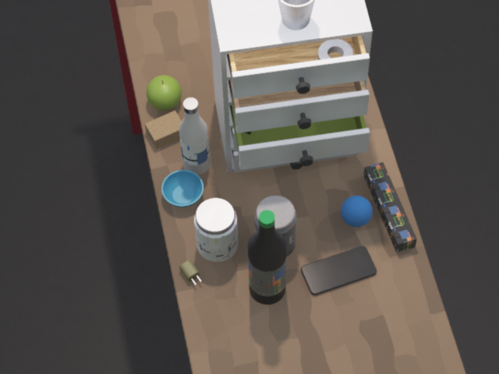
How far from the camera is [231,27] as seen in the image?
2366mm

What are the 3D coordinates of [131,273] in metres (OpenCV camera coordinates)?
(-0.348, 0.256, 3.642)

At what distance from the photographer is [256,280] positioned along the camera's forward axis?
2.46 metres

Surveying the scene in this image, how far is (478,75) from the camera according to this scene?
3.99 metres

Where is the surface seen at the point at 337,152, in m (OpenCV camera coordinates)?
(0.179, -0.070, 2.500)

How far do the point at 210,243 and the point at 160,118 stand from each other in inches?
14.39

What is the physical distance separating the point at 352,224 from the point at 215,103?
44.8 cm

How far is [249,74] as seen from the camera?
232.4cm

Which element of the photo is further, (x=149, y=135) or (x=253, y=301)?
(x=149, y=135)

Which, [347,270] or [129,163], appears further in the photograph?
[129,163]

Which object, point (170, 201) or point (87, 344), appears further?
point (87, 344)

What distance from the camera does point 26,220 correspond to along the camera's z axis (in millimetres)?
3739

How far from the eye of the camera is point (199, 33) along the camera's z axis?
2.91 m

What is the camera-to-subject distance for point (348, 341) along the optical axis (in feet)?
8.20

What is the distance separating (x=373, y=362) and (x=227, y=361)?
0.958 ft

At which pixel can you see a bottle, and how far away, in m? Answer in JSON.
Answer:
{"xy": [267, 261], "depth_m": 2.383}

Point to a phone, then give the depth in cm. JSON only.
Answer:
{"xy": [338, 270], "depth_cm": 257.4}

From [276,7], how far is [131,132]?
1.58 meters

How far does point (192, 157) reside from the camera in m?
2.65
